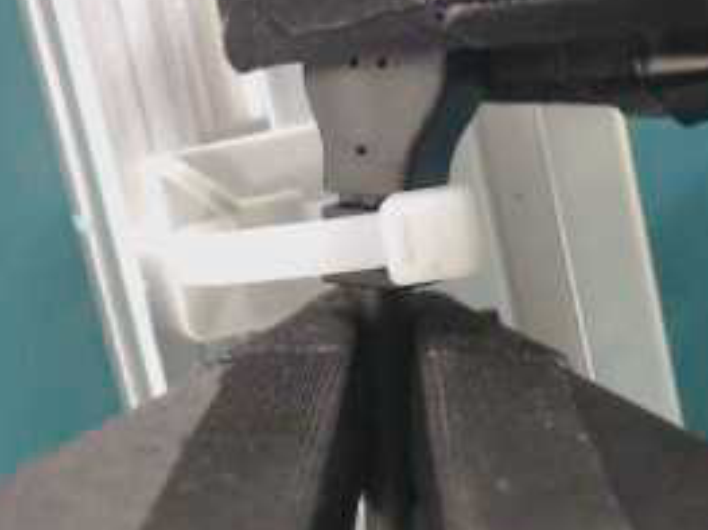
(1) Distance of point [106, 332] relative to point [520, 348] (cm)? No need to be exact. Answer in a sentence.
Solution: I get 8 cm.
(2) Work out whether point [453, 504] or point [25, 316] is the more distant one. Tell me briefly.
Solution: Farther: point [25, 316]
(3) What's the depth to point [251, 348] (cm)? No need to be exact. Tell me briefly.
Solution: About 13 cm from the camera.
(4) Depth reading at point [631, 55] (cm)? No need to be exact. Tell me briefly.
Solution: Depth: 13 cm.
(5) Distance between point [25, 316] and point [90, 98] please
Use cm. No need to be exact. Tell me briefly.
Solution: Roughly 4 cm.
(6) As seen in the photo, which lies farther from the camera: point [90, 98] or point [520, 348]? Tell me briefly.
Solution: Point [90, 98].
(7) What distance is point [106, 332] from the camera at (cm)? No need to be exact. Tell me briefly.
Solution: Estimated at 21 cm.
